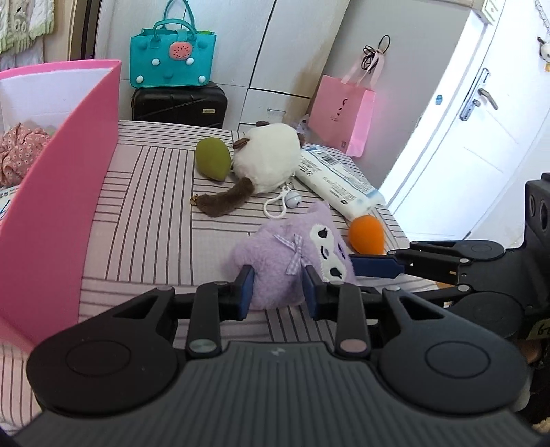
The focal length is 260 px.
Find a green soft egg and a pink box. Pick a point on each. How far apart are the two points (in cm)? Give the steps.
Green soft egg: at (212, 162), depth ≈ 27.4 cm
Pink box: at (58, 193), depth ≈ 10.9 cm
Gap across the image ≈ 7.1 cm
Depth gap = 27.4 - 10.9 = 16.5 cm
Total distance = √(gap across the image² + depth gap²) = √(7.1² + 16.5²) = 18.0 cm
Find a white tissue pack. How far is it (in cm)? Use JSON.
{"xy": [338, 183], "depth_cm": 33.5}
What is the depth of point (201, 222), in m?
0.238
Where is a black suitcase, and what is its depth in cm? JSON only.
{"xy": [180, 104], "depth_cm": 79.9}
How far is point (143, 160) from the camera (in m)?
0.276
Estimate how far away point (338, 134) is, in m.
0.934
